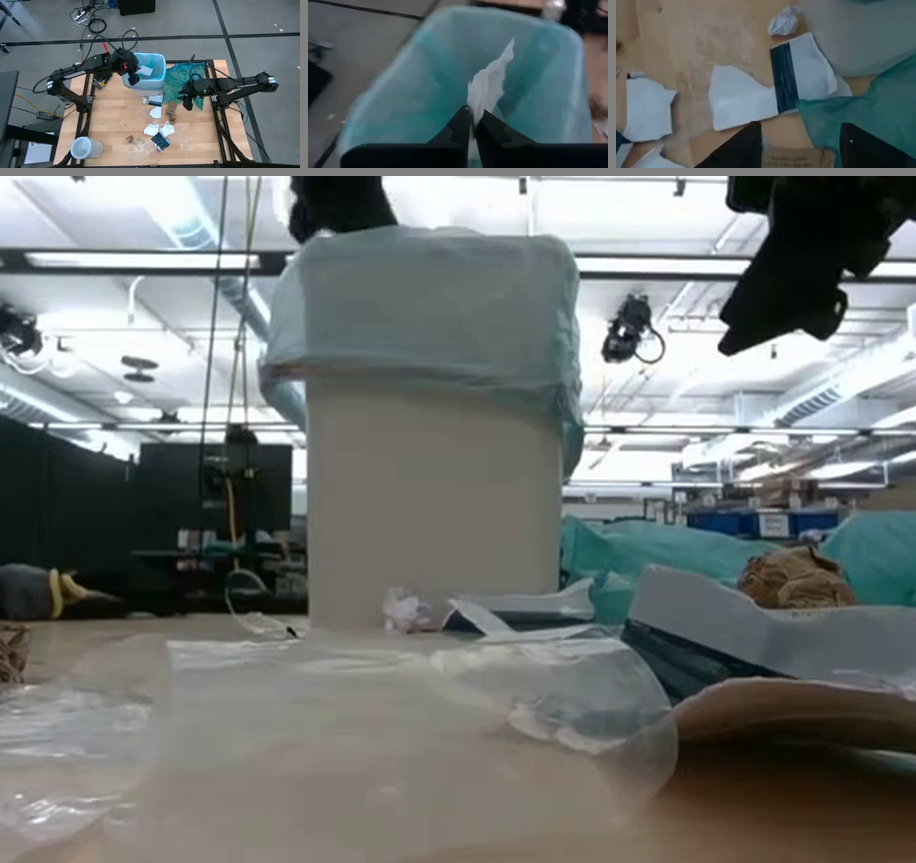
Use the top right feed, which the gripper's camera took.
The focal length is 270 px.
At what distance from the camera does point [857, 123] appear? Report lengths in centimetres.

27.3 centimetres.

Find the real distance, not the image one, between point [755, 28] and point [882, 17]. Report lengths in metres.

0.213 metres.

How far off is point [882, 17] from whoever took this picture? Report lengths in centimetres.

20.4 centimetres.

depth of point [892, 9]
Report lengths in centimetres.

19.3 centimetres.

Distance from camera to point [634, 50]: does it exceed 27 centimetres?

Yes.

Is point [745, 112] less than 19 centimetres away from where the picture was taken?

No.

